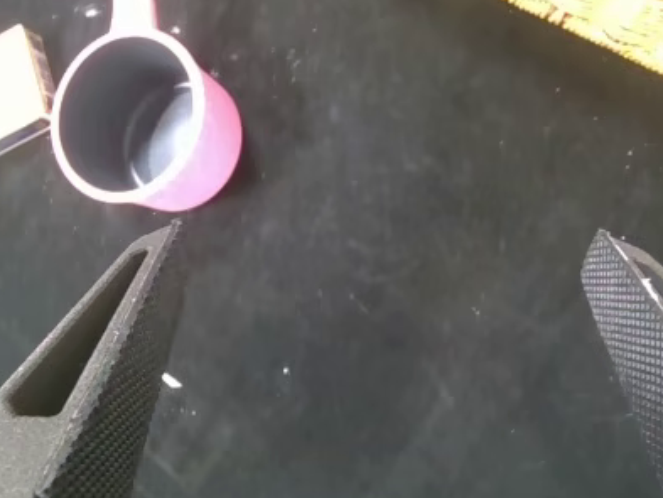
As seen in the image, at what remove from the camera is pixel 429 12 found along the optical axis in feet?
0.963

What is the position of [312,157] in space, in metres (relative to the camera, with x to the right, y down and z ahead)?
(-0.010, -0.050, 0.305)

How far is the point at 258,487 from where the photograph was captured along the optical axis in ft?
0.973

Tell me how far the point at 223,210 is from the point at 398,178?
10.2cm

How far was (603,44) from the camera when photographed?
26.4 cm

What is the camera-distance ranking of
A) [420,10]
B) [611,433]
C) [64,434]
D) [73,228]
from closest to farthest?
[64,434]
[611,433]
[420,10]
[73,228]

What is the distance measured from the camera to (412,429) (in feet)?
0.902

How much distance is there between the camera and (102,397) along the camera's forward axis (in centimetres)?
8.3

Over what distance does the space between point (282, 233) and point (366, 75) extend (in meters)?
0.097

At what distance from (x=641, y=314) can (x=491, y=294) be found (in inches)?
6.80

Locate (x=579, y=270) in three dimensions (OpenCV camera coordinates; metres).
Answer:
(0.119, 0.011, 0.259)

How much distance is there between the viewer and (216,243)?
0.317 m

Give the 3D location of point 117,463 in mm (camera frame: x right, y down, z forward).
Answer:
(-34, 34, 87)

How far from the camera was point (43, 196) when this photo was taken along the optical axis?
1.160 ft

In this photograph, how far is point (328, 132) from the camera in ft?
0.996

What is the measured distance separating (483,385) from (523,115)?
0.446ft

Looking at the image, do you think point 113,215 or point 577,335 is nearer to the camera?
point 577,335

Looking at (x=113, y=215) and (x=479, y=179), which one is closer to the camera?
(x=479, y=179)

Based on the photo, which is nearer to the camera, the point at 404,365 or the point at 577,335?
the point at 577,335

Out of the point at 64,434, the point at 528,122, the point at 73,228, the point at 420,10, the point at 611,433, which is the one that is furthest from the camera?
the point at 73,228

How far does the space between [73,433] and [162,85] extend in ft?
0.960

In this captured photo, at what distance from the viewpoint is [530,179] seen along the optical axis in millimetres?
269

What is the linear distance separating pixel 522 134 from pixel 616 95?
46 millimetres
